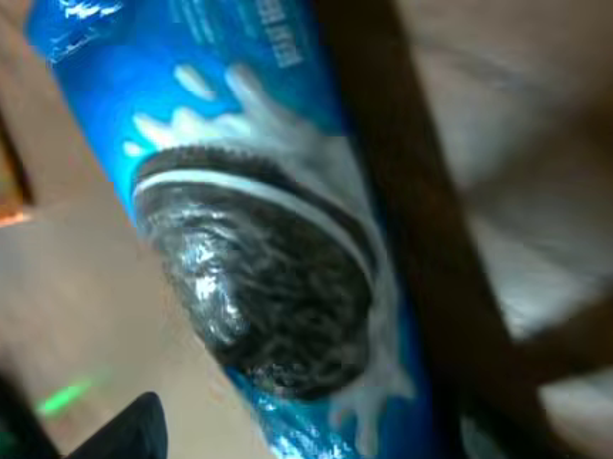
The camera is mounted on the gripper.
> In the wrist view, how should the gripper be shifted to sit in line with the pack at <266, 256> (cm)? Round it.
In the wrist camera view, aligning the jaws with the pack at <266, 256> takes a move of 0cm to the left and 4cm up.
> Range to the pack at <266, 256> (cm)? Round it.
Along the camera's viewing axis, the pack at <266, 256> is 7cm out.
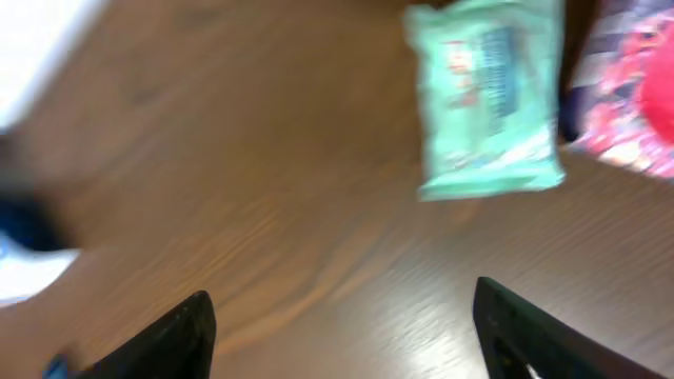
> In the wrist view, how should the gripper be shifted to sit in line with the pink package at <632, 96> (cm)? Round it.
In the wrist camera view, aligning the jaws with the pink package at <632, 96> takes a move of 14cm to the right and 5cm up.
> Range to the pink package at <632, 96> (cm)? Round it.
Along the camera's viewing axis, the pink package at <632, 96> is 15cm out.
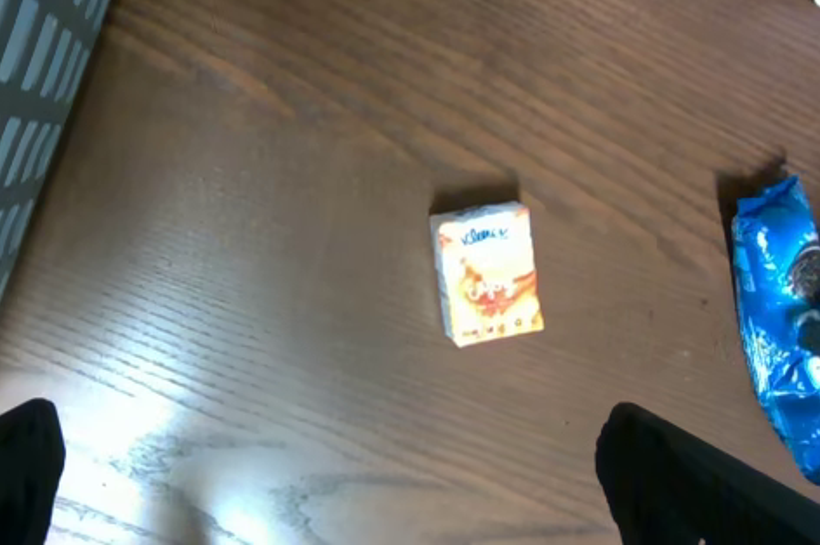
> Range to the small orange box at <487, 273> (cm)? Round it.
Along the camera's viewing axis, the small orange box at <487, 273> is 31cm out.
